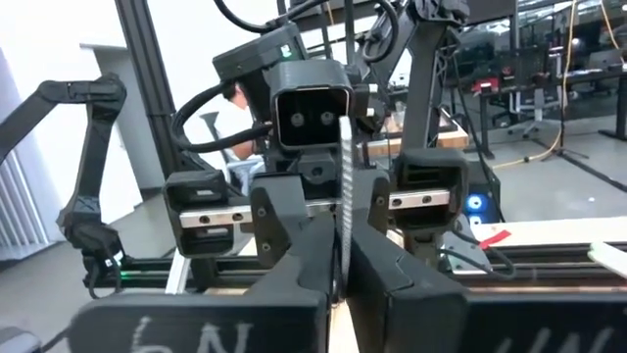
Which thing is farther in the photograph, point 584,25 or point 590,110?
point 590,110

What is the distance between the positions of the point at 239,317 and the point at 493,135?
4678 millimetres

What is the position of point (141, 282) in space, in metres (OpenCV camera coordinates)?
(-0.326, 0.207, 0.612)

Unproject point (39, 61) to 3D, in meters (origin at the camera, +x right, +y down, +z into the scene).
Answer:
(-2.763, -1.158, 3.232)

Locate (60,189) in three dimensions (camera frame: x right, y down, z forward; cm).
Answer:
(-268.2, 15.7, 339.6)

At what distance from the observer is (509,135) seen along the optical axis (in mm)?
3991

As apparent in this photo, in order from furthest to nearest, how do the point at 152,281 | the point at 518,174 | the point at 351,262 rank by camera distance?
the point at 518,174 → the point at 152,281 → the point at 351,262

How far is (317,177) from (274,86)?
6.1 cm

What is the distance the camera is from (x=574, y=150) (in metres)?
3.19

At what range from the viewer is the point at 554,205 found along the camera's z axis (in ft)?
7.36

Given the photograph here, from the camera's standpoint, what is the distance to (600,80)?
334.4cm

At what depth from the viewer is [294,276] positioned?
65 mm

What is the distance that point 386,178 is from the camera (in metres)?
0.18

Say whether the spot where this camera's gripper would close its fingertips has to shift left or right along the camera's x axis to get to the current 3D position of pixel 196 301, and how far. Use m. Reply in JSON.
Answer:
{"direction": "left", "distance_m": 0.023}

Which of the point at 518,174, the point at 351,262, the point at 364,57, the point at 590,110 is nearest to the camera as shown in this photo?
the point at 351,262

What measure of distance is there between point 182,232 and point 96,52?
454.9cm

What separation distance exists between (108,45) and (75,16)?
40.5 centimetres

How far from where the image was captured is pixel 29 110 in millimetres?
642

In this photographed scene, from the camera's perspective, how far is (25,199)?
335.8 cm

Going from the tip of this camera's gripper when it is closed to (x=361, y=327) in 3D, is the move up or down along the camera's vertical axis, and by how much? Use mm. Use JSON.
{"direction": "down", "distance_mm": 21}

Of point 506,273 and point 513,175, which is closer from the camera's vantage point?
point 506,273

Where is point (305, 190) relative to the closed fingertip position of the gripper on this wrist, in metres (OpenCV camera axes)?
(-0.014, -0.009, 0.095)

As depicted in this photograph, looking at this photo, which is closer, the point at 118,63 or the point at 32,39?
the point at 32,39

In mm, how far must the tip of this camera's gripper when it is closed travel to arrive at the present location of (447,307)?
65

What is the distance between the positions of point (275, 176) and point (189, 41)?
3213 mm

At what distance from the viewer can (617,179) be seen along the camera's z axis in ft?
7.92

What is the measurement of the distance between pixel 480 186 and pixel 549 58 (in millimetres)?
2396
